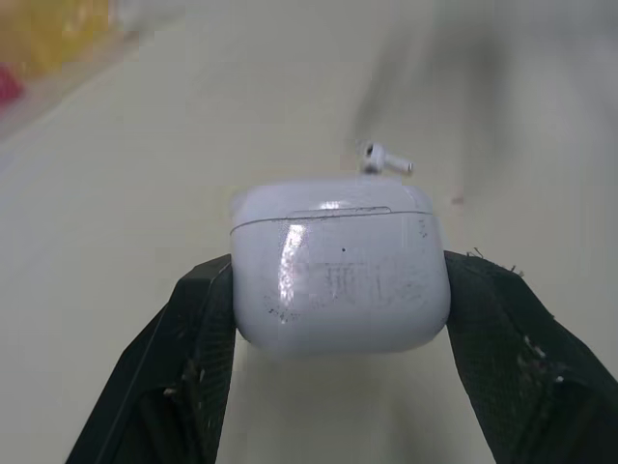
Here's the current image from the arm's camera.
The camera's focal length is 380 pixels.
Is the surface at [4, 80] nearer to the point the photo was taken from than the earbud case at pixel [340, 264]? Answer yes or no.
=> No.
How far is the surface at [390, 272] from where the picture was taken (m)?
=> About 0.082 meters.
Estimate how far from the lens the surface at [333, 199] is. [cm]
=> About 9.0 centimeters.
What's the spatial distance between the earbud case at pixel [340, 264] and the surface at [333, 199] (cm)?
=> About 1.7 centimeters.
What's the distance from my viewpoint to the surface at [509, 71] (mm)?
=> About 257 millimeters.
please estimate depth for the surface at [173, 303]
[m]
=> About 0.073 meters.
